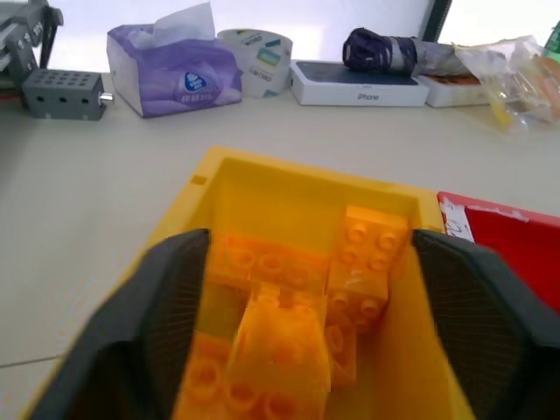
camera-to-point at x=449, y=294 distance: 3.2 in
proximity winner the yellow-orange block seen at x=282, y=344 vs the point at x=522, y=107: the yellow-orange block seen at x=282, y=344
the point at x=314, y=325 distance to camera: 5.6 in
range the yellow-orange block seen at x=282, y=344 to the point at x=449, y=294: 2.9 in
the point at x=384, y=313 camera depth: 6.9 in
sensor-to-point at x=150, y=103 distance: 13.9 in
